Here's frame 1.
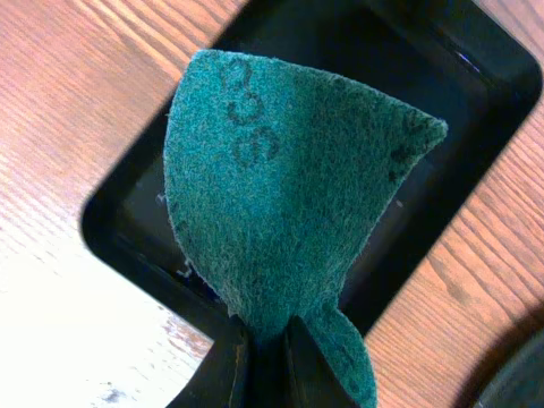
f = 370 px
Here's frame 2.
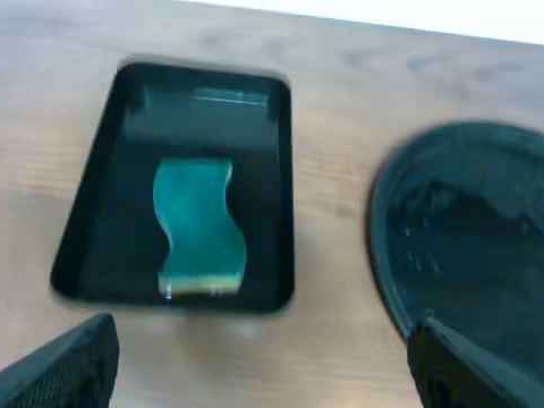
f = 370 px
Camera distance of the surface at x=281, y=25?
Maybe 20.6 inches.
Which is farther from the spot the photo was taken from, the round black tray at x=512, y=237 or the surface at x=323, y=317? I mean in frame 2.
The round black tray at x=512, y=237, by depth.
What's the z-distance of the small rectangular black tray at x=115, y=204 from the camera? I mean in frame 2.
Around 13.6 inches.
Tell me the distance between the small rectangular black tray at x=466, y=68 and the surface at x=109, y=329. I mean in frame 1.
I'd say 12.5 inches.
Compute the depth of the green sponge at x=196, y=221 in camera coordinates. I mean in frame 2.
12.6 inches, roughly.
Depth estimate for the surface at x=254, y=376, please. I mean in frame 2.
I'd estimate 11.5 inches.
